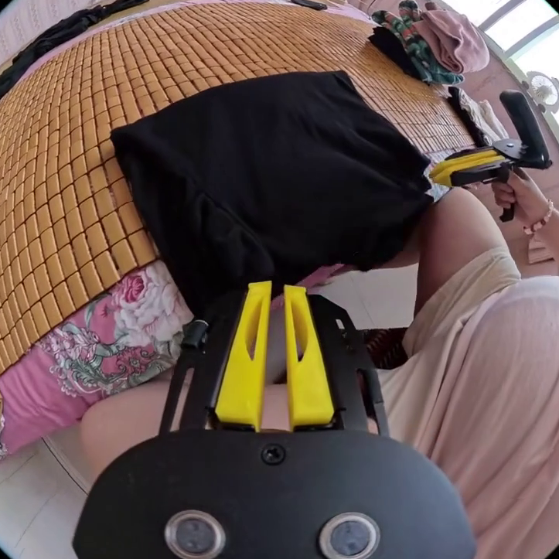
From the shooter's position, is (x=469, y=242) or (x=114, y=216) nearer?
(x=114, y=216)

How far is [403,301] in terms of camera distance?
0.88m

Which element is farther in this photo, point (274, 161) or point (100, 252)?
point (274, 161)

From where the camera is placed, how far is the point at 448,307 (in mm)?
242

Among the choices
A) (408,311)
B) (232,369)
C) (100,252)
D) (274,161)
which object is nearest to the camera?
(232,369)

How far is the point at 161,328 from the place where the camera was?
19.2cm

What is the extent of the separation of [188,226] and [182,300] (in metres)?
0.07

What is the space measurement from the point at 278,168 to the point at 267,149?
0.03 m

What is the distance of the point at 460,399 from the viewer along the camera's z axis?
13.9cm

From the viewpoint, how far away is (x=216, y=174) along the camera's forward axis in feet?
0.67

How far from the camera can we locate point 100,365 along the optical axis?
17.0 cm

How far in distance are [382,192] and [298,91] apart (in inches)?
7.91

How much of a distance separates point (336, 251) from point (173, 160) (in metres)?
0.21

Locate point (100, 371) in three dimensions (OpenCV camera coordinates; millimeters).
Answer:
(-188, 95, 170)

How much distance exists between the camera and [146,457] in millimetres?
39

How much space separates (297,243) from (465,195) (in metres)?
0.41

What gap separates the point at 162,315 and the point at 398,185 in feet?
1.18

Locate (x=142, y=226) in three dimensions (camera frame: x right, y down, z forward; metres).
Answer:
(-0.138, -0.054, 0.192)

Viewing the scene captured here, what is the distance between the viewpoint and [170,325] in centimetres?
19.5

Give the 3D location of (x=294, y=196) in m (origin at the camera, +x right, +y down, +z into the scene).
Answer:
(0.017, -0.092, 0.233)

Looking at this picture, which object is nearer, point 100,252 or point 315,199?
point 100,252

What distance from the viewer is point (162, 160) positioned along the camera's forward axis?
18.8cm

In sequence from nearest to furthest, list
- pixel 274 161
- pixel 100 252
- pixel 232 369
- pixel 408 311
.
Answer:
pixel 232 369, pixel 100 252, pixel 274 161, pixel 408 311
